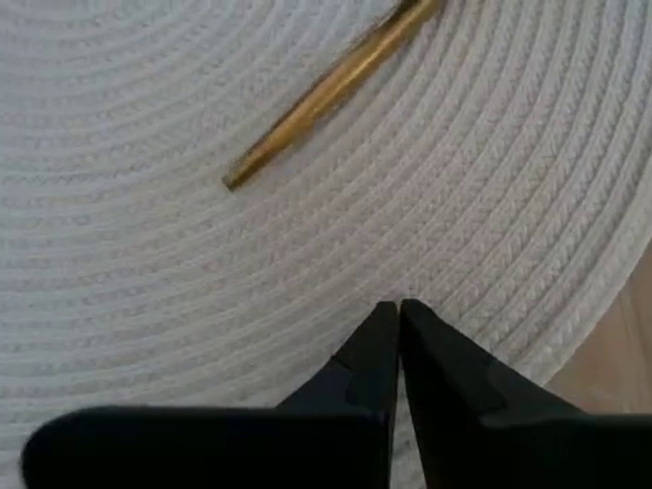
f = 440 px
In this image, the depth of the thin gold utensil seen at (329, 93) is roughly 11.7 cm.
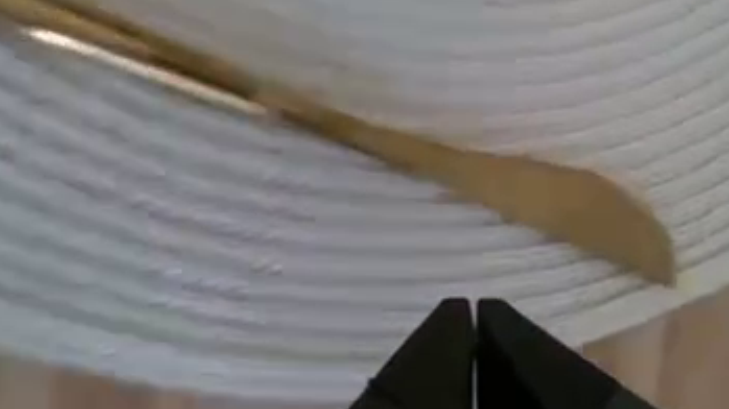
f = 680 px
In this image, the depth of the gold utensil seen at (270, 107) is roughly 12.2 cm.
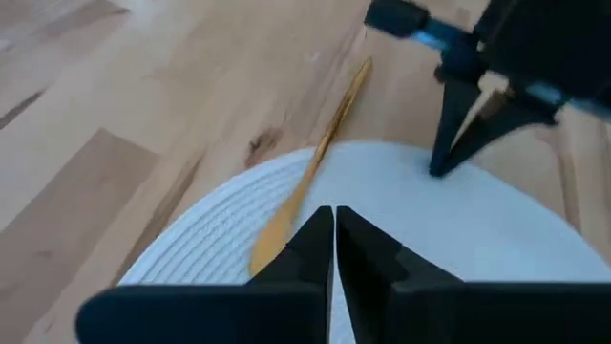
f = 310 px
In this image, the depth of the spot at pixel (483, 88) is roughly 29.6 cm.
